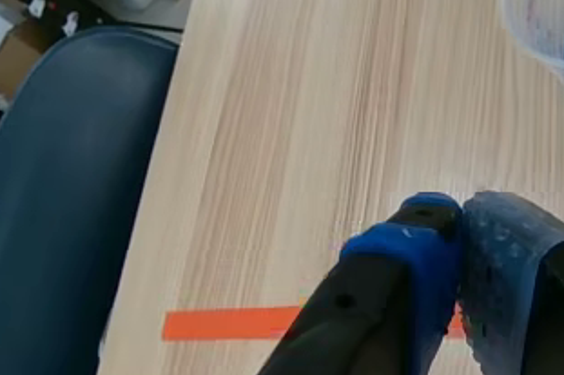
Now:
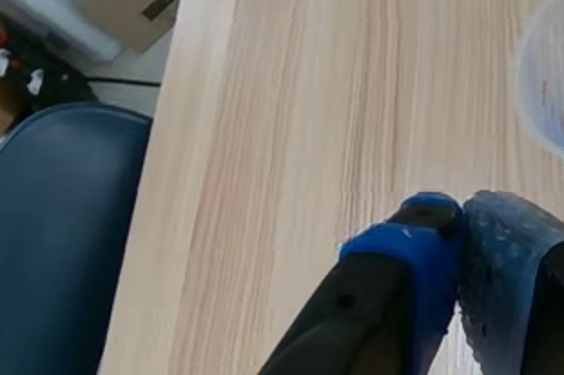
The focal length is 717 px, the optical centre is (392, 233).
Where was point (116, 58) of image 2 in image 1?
[150, 5]
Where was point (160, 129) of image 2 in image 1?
[186, 55]
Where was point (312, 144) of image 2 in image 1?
[326, 67]
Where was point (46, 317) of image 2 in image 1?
[75, 226]
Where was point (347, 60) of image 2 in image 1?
out of view
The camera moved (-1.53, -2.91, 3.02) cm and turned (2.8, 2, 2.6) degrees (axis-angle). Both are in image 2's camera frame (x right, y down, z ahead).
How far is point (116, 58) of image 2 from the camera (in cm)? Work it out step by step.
In image 1: (150, 5)
Lens distortion: small
Corrected for the turn = (150, 5) rotated by (-2.8, -2, -2.6) degrees = (116, 52)
Disparity in y = 52 − 58 = -6 px, too small to triangulate
Estimated depth ≈ 218.9 cm
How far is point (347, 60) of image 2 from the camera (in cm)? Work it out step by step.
In image 1: out of view, so can't triangulate
Estimated depth ≈ 45.9 cm
